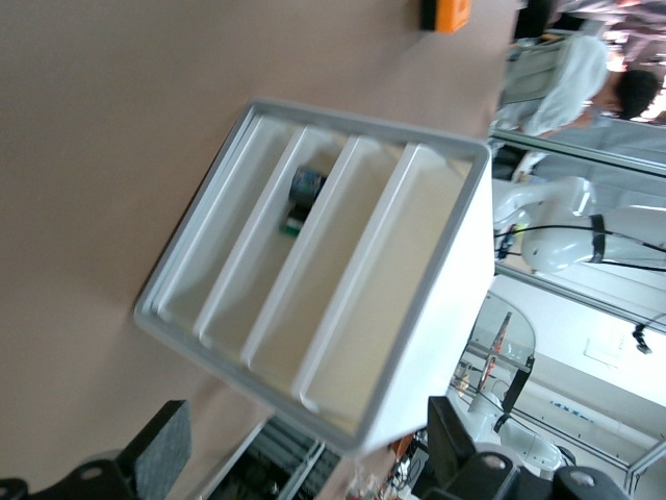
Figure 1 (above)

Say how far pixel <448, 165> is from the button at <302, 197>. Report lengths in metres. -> They're about 0.163 m apart.
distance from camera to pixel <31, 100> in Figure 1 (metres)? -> It's roughly 0.304 m from the lens.
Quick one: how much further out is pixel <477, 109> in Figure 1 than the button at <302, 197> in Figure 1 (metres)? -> Something like 0.832 m.
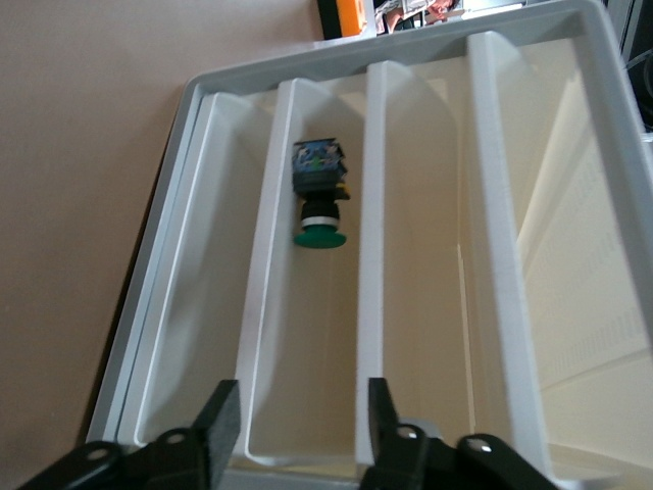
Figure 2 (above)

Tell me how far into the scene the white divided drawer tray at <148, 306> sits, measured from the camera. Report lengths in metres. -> It's about 0.247 m away.
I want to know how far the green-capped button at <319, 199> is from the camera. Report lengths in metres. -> That's 0.284 m.
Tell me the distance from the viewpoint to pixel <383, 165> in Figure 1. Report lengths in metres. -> 0.418 m.
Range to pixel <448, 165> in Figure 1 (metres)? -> 0.380 m from the camera.
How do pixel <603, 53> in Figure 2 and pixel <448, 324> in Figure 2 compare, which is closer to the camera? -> Pixel <603, 53> in Figure 2 is in front.
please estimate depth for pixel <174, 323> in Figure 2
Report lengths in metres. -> It's 0.251 m away.
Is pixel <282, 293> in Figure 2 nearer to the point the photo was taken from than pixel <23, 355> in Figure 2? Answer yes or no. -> no
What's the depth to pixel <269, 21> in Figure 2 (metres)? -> Roughly 0.478 m from the viewpoint.
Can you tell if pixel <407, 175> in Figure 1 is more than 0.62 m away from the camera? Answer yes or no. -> no
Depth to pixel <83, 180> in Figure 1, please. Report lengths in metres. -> Maybe 0.357 m.
